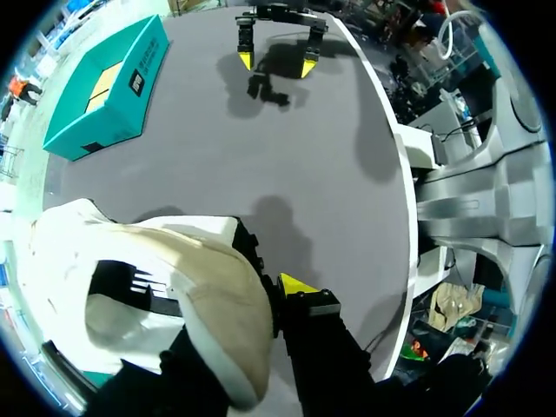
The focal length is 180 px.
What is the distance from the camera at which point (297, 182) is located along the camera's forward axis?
0.34m

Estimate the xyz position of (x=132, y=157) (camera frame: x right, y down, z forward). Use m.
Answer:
(-0.304, -0.110, 0.304)

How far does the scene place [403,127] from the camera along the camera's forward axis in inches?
25.81

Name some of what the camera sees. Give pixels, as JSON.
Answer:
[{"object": "shoe", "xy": [175, 296]}]

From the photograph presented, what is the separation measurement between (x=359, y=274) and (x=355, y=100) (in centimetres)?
41.9

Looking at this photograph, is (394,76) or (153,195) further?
(394,76)

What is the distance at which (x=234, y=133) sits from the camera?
0.33 metres

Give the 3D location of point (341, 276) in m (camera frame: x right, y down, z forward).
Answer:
(0.141, 0.139, 0.336)

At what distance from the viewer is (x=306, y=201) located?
1.111 feet

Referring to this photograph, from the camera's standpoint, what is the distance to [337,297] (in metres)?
0.33

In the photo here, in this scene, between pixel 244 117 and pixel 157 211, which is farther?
pixel 244 117

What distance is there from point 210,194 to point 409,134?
915mm

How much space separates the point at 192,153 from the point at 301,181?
0.22 meters

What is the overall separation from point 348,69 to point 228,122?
38.8 cm

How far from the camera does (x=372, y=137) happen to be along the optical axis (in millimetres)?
371

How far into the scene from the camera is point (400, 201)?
0.37 metres

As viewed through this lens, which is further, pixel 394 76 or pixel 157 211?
pixel 394 76

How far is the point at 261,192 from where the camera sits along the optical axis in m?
0.33
